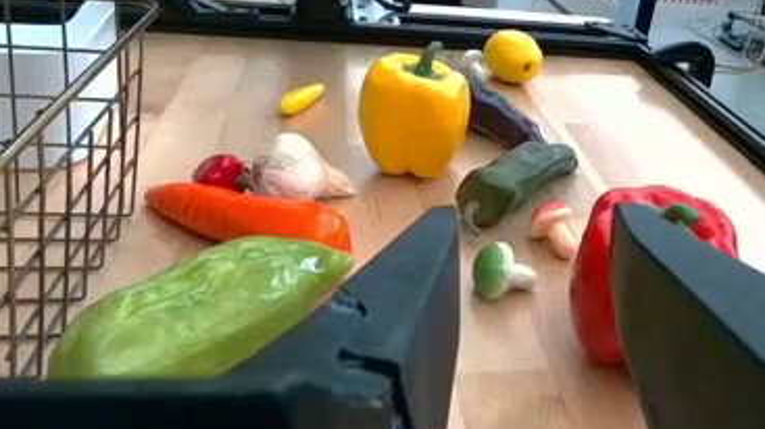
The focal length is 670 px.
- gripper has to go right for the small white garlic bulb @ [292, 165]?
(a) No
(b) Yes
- a
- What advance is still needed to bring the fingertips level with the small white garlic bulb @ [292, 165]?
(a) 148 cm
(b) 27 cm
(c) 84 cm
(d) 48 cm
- b
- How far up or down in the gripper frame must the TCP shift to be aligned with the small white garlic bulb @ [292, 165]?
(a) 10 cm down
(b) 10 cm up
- a
